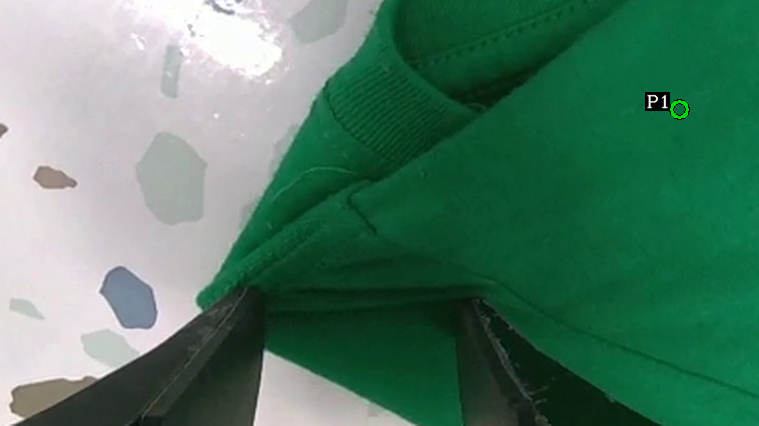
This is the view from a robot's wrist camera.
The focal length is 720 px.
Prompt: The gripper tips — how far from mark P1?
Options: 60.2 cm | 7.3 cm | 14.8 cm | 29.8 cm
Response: 7.3 cm

